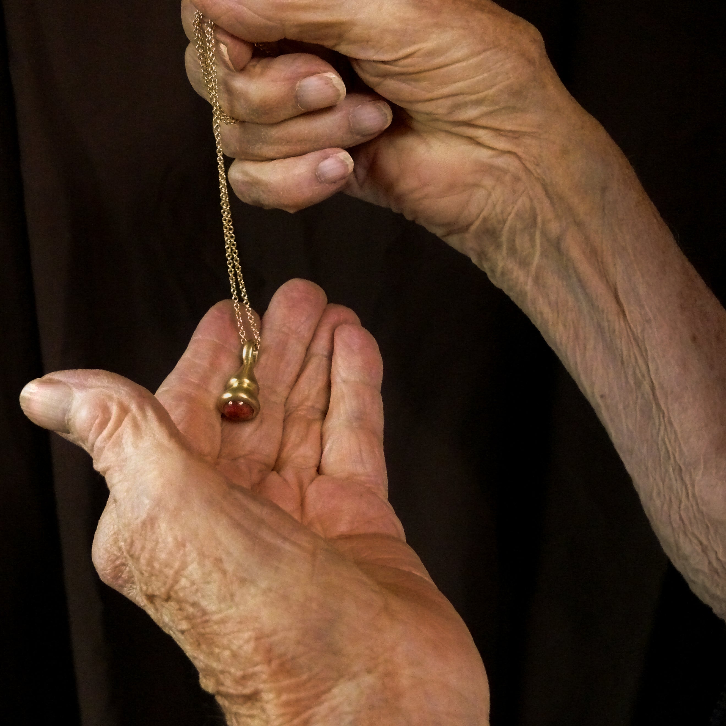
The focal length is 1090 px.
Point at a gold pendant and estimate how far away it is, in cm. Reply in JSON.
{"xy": [242, 389], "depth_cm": 32.1}
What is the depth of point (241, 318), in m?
0.344
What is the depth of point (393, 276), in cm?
41.1
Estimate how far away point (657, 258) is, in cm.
35.4
